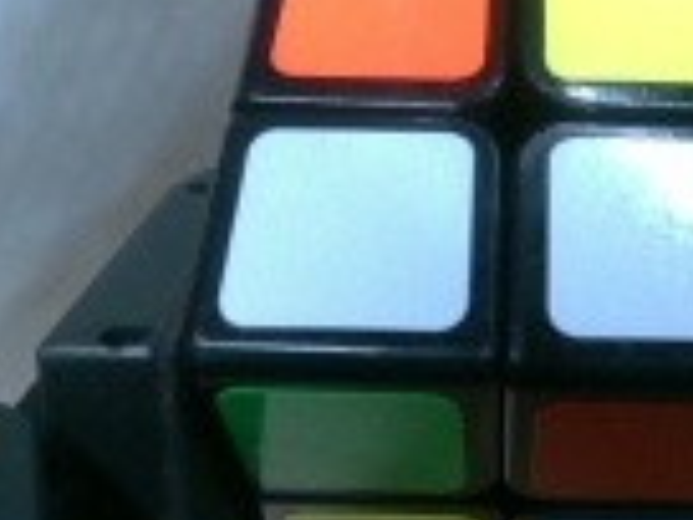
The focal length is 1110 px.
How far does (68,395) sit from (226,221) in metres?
0.014

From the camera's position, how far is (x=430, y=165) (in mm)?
73

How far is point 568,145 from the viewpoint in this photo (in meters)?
0.073

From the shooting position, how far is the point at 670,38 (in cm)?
7.6

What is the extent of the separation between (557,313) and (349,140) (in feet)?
0.062

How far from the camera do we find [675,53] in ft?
0.247

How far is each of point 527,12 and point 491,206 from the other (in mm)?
17

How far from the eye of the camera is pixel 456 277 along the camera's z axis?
0.069m

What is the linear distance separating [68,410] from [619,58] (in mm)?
43

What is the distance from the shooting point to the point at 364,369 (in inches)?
2.65

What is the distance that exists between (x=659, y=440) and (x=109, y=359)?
3.4 cm

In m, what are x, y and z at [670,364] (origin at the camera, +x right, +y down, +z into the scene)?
(0.019, 0.006, 0.065)

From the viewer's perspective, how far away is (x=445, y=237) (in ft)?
0.230

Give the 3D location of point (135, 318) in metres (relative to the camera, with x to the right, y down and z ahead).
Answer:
(-0.013, 0.004, 0.073)

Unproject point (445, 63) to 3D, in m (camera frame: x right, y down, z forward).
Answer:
(0.007, -0.014, 0.077)

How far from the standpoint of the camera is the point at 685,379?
0.065 meters

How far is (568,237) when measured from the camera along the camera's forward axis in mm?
69

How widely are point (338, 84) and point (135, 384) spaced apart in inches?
0.95
